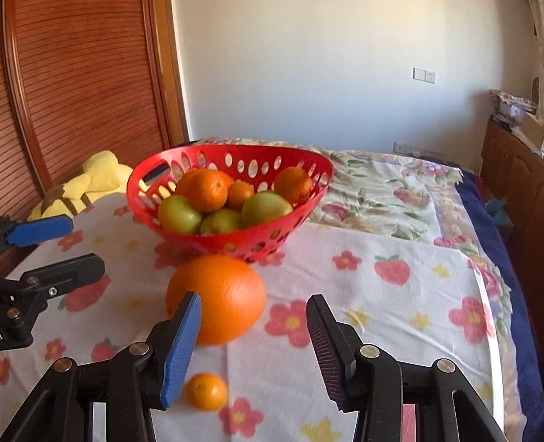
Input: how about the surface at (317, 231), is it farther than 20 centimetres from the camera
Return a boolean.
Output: true
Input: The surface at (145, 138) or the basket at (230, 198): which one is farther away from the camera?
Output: the surface at (145, 138)
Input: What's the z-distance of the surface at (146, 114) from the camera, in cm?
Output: about 108.3 centimetres
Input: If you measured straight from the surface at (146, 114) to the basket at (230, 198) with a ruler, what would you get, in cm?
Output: about 105.5 centimetres
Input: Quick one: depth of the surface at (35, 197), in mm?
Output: about 642 millimetres
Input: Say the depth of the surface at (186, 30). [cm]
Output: about 173.6 centimetres
